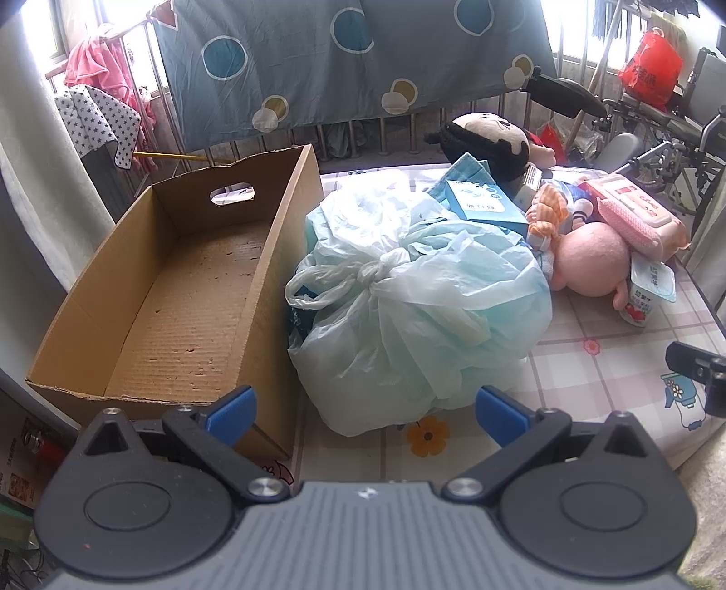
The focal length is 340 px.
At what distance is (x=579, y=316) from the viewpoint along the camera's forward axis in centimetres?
32.2

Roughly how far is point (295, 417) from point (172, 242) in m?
0.408

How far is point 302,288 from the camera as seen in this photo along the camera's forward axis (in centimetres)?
26.2

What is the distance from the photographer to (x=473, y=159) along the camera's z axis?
41.4 centimetres

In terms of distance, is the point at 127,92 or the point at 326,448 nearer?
the point at 326,448

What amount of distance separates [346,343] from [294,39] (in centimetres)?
144.2

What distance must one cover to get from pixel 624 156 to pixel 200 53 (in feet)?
5.561

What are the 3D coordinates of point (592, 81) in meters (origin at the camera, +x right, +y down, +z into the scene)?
(1.038, -1.047, 1.018)

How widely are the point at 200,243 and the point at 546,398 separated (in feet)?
1.734

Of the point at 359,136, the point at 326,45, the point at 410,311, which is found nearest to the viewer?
the point at 410,311

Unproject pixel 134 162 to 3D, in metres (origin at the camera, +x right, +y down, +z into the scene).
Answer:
(-1.184, -0.755, 1.305)

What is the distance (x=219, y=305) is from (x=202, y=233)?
196 millimetres

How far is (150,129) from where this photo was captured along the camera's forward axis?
1.353 meters

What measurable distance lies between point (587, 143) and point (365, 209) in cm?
156.4

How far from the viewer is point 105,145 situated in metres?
0.774

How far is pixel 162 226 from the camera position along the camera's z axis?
18.90 inches

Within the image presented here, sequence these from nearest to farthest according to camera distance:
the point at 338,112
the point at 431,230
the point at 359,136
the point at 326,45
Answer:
the point at 431,230
the point at 326,45
the point at 338,112
the point at 359,136

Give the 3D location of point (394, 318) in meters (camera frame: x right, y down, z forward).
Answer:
(0.018, 0.005, 0.214)

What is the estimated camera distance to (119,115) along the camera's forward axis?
0.813m

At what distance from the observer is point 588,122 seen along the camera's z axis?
1.097 m

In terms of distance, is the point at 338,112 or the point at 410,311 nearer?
the point at 410,311

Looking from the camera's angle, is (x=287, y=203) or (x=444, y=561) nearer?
(x=444, y=561)

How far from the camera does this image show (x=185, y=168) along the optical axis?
4.932ft
